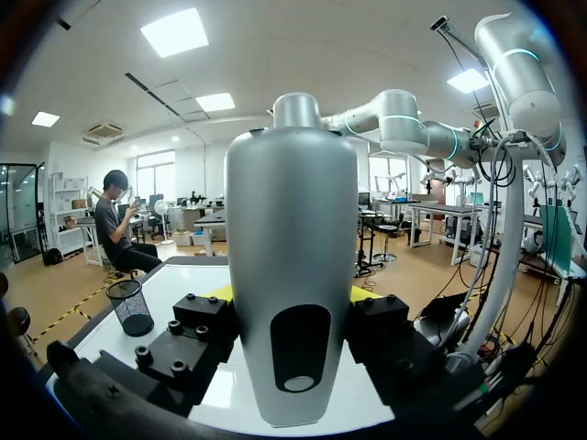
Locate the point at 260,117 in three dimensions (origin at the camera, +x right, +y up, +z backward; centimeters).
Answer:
(-66.7, 199.2, -360.6)

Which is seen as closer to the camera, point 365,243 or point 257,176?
point 257,176

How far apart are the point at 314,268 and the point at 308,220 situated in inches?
0.69

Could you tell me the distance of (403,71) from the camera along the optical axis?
5.753 ft

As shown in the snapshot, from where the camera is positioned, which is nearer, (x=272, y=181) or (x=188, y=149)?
(x=272, y=181)

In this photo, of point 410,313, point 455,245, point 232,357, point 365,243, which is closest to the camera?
point 232,357

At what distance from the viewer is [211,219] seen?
1.840 metres

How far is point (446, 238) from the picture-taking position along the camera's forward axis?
107.33 inches

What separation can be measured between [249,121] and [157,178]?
3508 millimetres

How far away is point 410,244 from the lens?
2.953 m

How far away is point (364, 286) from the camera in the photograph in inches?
74.63

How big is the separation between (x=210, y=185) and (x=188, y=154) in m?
1.198

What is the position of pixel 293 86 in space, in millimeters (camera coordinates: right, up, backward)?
(-5, 1967, -2518)

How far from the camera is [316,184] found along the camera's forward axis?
6.5 centimetres

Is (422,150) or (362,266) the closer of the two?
(422,150)

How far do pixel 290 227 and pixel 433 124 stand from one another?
603 millimetres

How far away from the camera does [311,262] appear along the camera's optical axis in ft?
0.220

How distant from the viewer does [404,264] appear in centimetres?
231.4

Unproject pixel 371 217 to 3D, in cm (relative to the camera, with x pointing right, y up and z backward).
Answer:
(95.3, -3.9, -225.4)

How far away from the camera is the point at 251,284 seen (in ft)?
0.230

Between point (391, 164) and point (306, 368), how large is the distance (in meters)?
6.091

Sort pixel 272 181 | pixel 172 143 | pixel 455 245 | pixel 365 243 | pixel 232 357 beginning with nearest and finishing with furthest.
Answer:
pixel 272 181, pixel 232 357, pixel 455 245, pixel 365 243, pixel 172 143

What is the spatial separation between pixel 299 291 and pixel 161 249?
409.6 cm
